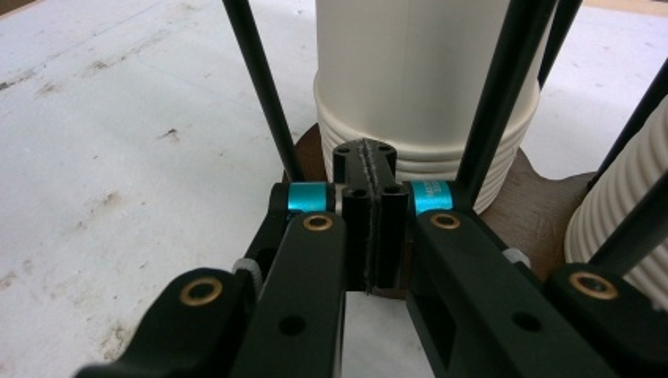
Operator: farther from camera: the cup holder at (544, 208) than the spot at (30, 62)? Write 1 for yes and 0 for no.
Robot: 0
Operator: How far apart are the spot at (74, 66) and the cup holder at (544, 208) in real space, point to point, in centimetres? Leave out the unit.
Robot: 32.8
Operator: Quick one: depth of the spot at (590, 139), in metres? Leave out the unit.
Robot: 0.165
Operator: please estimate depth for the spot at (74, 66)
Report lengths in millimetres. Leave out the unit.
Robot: 263
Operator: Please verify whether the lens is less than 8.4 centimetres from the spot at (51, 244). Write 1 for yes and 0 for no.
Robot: 0
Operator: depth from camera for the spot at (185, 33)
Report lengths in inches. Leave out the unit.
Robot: 11.0
